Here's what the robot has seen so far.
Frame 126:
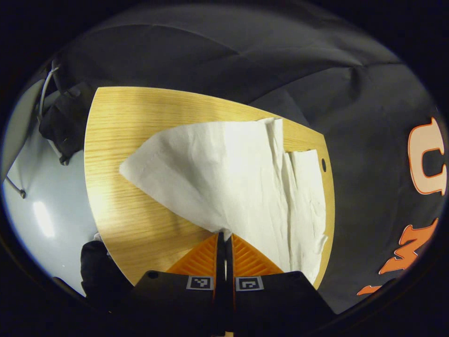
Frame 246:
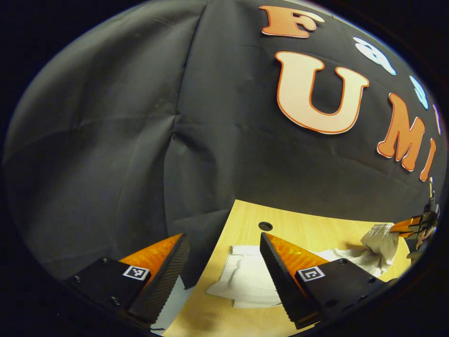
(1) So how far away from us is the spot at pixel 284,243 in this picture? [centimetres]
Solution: 10.7
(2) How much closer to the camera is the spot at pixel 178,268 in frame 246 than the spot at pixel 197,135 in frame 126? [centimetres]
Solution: 6.7
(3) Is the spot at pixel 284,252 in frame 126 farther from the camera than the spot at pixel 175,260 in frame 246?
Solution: Yes
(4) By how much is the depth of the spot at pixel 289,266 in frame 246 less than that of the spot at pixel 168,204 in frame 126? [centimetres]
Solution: 6.4
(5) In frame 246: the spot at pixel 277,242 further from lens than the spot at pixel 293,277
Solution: Yes
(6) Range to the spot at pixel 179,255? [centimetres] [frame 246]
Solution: 10.4
